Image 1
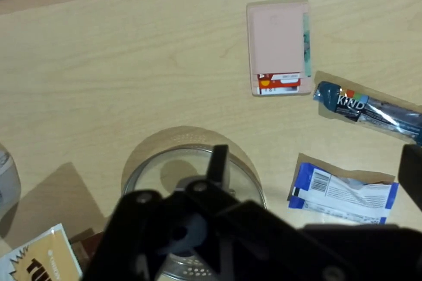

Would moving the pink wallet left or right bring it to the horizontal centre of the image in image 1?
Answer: left
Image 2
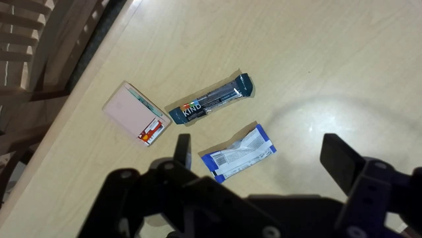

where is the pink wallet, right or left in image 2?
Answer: left
